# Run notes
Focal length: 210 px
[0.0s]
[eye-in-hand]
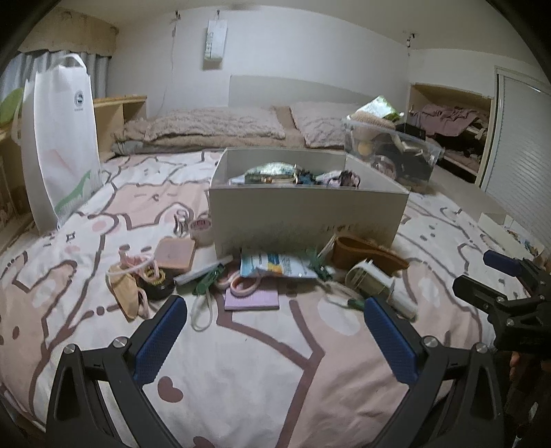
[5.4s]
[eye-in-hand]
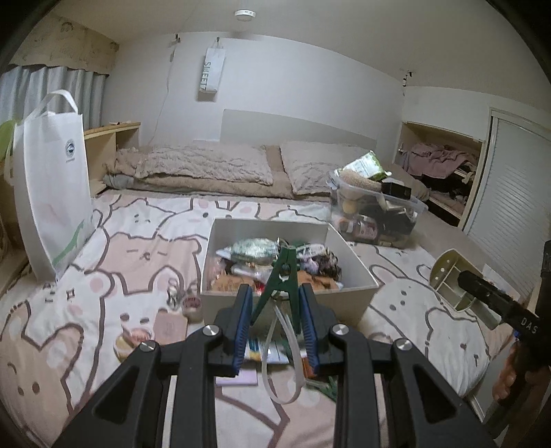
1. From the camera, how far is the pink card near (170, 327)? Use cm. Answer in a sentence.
The estimated depth of the pink card near (170, 327) from the camera is 32.2 centimetres.
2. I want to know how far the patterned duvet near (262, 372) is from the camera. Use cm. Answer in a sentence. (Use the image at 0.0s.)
The distance from the camera to the patterned duvet near (262, 372) is 17.0 centimetres.
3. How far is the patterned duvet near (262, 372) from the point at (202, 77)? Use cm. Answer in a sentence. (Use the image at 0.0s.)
Measured in 3D, the distance from the patterned duvet near (262, 372) to the point at (202, 77) is 146.4 centimetres.
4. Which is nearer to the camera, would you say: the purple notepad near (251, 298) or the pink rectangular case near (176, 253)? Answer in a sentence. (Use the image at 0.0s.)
Looking at the purple notepad near (251, 298) and the pink rectangular case near (176, 253), the camera sits closer to the purple notepad.
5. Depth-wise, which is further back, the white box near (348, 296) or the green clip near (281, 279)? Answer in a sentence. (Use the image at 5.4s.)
Checking the white box near (348, 296) against the green clip near (281, 279), the farther from the camera turns out to be the white box.
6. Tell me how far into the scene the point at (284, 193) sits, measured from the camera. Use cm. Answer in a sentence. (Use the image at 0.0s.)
Along the camera's viewing axis, the point at (284, 193) is 26.4 centimetres out.
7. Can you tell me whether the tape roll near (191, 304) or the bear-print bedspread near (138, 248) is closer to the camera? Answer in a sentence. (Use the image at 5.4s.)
Between the tape roll near (191, 304) and the bear-print bedspread near (138, 248), the one closer to the camera is the tape roll.
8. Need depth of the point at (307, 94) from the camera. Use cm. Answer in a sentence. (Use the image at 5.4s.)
By my estimate, the point at (307, 94) is 116.9 centimetres from the camera.
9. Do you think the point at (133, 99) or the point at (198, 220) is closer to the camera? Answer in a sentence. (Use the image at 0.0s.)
Depth-wise, of the point at (133, 99) and the point at (198, 220), the nearer is the point at (198, 220).
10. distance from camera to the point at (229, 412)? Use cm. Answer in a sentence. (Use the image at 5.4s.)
The point at (229, 412) appears at a camera distance of 21.8 centimetres.
